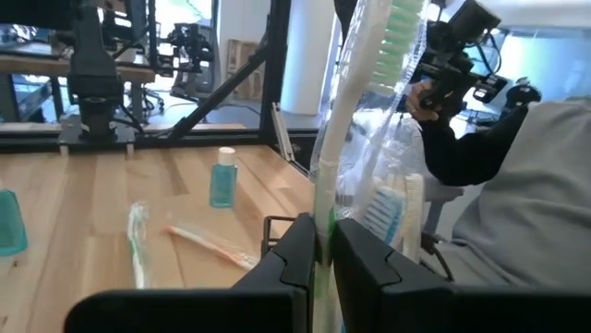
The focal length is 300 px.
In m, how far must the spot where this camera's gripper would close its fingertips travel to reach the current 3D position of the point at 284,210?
0.366

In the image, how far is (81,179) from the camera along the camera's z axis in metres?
0.471

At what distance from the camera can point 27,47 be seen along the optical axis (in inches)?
68.42

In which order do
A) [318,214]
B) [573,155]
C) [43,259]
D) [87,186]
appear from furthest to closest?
1. [573,155]
2. [87,186]
3. [43,259]
4. [318,214]

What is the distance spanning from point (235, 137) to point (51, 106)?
2407 millimetres

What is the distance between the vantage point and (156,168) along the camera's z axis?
0.544 metres

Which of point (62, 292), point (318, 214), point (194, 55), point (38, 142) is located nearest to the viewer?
point (318, 214)

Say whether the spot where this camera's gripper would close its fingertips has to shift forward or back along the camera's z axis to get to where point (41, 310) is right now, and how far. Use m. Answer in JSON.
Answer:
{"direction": "forward", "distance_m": 0.146}

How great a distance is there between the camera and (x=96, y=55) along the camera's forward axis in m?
0.524

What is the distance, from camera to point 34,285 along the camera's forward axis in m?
0.278

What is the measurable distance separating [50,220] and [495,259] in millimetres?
812

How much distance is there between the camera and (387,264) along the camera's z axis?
6.7 cm

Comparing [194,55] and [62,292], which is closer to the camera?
[62,292]

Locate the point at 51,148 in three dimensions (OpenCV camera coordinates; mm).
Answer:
(-454, -39, 545)

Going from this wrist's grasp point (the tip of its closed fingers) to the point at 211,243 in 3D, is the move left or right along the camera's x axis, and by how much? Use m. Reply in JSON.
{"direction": "left", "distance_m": 0.114}

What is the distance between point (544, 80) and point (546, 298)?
18.249 feet

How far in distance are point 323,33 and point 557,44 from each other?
322.5cm

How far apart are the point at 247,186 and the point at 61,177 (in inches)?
11.50

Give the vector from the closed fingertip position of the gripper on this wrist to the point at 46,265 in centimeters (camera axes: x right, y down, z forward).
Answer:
(-26.6, 7.9, 19.2)

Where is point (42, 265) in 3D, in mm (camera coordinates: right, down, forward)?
(-259, 97, 301)

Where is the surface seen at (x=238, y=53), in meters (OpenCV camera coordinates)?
(-0.921, -1.820, 4.677)

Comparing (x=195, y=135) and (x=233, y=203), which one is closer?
(x=233, y=203)

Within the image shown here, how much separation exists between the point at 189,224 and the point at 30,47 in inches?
83.60

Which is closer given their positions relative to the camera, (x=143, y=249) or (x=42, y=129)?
(x=143, y=249)

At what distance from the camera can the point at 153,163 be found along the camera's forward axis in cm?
56.4

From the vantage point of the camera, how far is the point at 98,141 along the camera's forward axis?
0.567 m

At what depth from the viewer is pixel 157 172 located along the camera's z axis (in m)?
0.533
